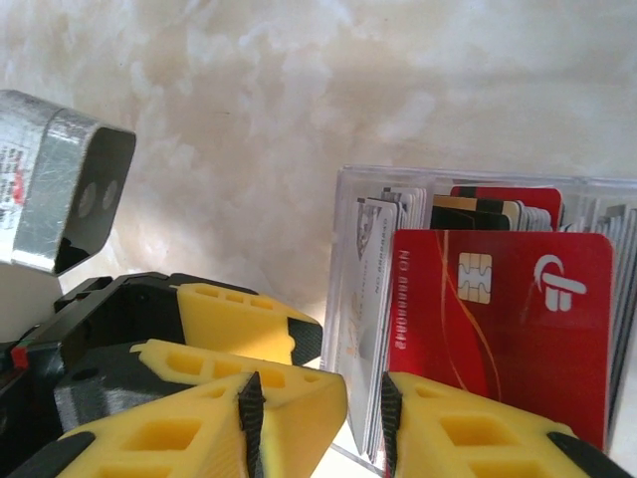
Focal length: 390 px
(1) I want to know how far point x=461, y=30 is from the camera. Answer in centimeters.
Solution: Point x=461, y=30 sits about 15.5 cm away.
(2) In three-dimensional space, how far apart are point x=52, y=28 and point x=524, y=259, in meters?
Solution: I'd say 0.344 m.
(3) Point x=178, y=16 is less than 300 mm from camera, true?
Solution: Yes
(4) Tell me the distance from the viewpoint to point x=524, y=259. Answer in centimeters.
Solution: Its depth is about 9.5 cm.
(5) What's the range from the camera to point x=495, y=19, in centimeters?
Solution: Around 15.0 cm.
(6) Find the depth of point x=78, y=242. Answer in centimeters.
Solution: 11.1 cm.
